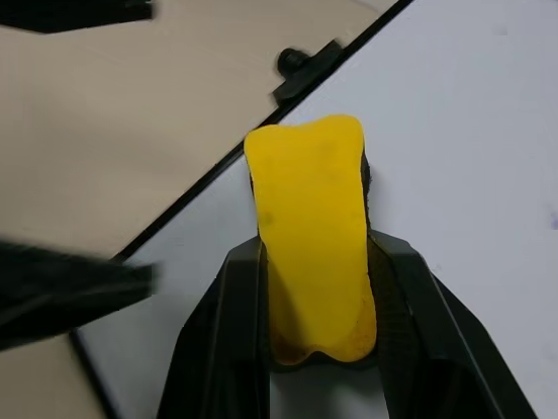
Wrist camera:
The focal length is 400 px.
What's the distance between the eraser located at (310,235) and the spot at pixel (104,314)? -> ~50 mm
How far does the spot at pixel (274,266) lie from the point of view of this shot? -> Somewhere near 97 mm.
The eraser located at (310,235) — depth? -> About 99 mm from the camera.
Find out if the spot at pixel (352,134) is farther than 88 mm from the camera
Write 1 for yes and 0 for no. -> 1
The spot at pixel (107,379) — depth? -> It's 112 mm away.
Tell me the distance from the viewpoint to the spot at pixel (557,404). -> 87 mm or so.
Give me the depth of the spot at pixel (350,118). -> It's 113 mm away.
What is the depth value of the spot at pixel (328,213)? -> Around 102 mm.
